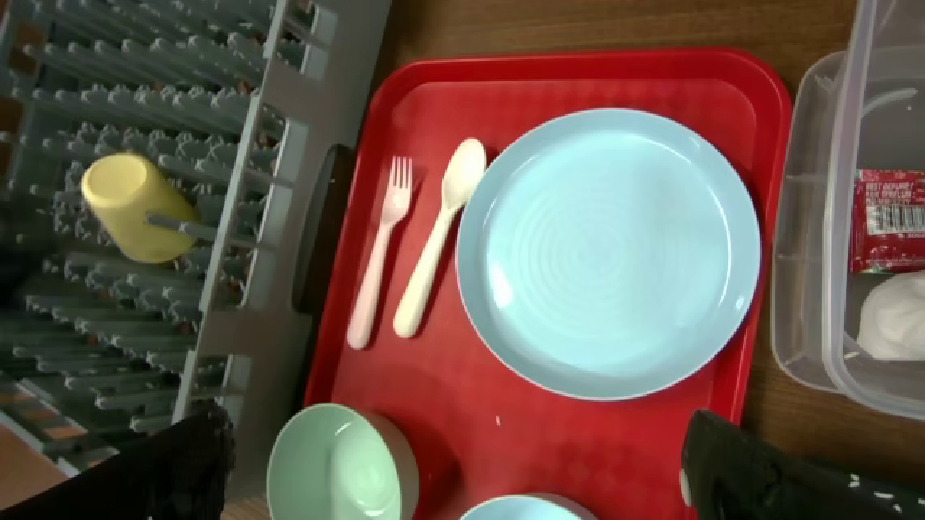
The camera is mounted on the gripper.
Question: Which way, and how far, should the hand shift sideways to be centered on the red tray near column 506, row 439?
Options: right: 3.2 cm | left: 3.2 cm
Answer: right: 3.2 cm

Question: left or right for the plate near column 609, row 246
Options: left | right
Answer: right

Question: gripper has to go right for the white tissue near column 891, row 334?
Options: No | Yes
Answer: Yes

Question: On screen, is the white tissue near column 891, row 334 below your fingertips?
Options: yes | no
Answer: no

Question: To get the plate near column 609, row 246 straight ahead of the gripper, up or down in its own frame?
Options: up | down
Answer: down

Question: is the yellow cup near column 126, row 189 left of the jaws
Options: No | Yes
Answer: Yes

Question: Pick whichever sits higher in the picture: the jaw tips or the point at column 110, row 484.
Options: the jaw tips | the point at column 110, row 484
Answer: the jaw tips

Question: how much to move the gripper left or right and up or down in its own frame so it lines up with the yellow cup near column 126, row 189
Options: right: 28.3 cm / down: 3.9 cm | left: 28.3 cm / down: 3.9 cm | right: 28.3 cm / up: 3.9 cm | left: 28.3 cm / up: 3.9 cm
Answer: left: 28.3 cm / down: 3.9 cm

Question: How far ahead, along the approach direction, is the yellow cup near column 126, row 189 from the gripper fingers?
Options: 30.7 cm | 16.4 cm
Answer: 30.7 cm

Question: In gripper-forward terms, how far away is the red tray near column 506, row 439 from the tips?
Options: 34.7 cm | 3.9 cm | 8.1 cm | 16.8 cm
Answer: 16.8 cm

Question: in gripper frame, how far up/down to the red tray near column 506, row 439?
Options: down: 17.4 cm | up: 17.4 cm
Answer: down: 17.4 cm

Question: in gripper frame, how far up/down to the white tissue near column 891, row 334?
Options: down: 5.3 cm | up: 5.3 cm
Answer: down: 5.3 cm

